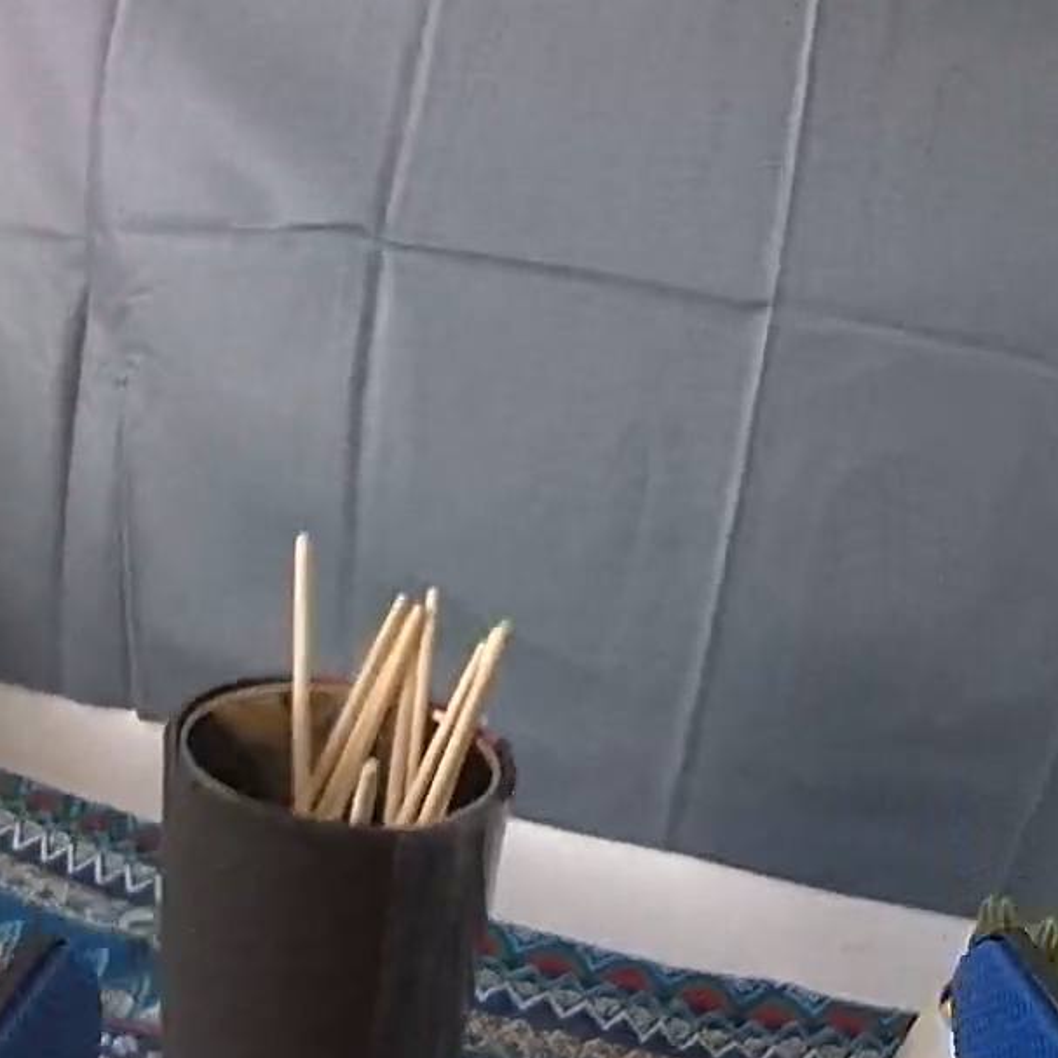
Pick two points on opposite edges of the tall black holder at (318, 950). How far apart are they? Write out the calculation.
Physical size ≈ 9.7 cm
Edges: (157, 942), (470, 991)
Apparent size = √((470 - 157)² + (991 - 942)²) = 317 px
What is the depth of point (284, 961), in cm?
28.5
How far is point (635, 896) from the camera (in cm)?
60.4
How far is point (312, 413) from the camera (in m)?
0.577
